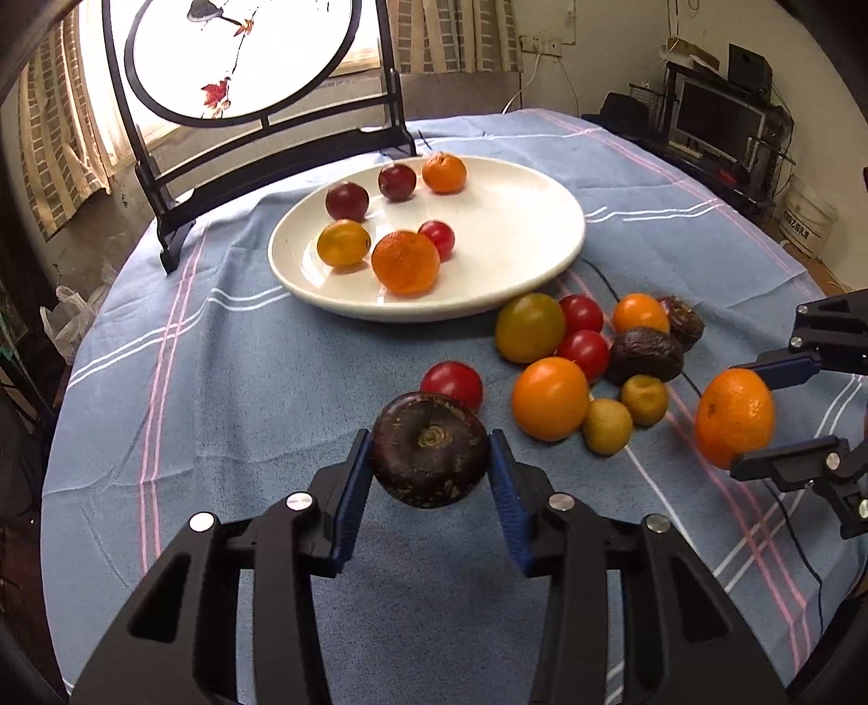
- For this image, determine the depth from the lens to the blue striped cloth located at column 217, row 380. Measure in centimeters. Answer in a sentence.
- From the lens, the blue striped cloth located at column 217, row 380 is about 18.4 centimeters away.
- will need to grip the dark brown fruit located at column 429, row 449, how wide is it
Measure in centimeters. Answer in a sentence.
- In reality, the dark brown fruit located at column 429, row 449 is 4.0 centimeters wide.
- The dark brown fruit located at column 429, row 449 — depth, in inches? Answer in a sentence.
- The camera sees the dark brown fruit located at column 429, row 449 at a depth of 4.2 inches.
